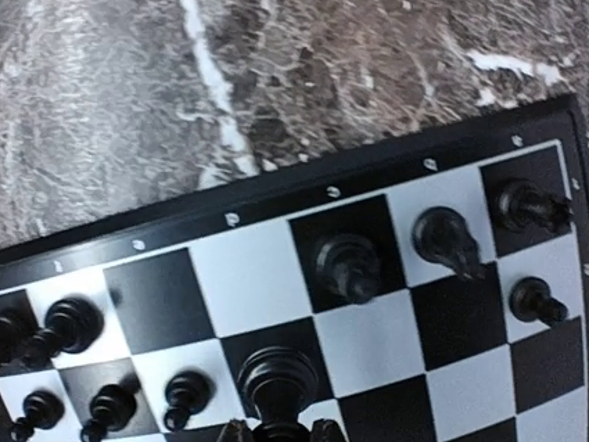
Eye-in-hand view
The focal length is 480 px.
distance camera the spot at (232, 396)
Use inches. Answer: The camera sees the spot at (232, 396) at a depth of 6 in.
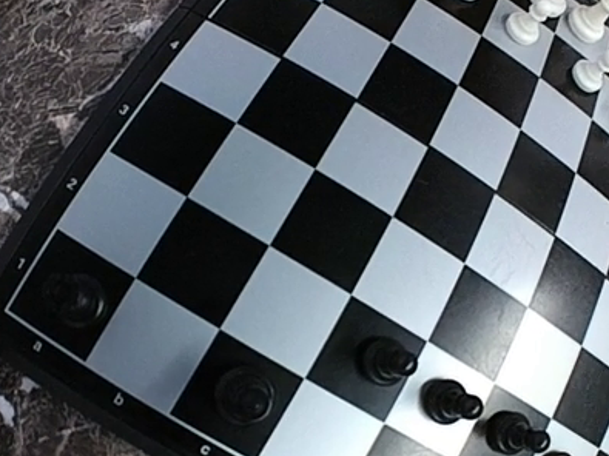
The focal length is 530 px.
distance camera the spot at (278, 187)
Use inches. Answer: The camera sees the spot at (278, 187) at a depth of 7 in.
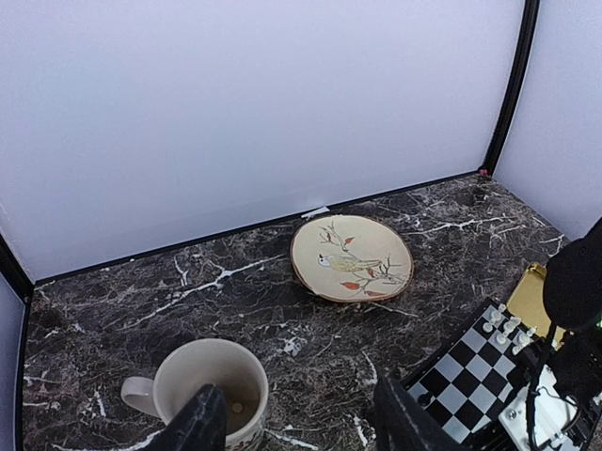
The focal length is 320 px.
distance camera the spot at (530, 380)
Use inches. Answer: The camera sees the spot at (530, 380) at a depth of 7 in.
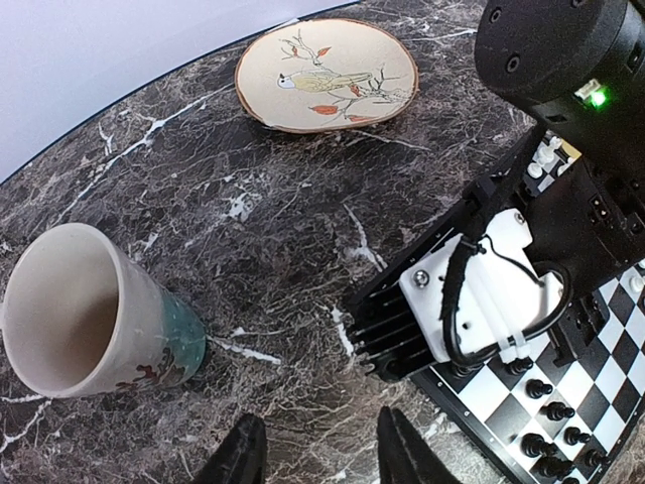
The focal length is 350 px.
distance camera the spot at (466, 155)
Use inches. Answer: The camera sees the spot at (466, 155) at a depth of 12 in.
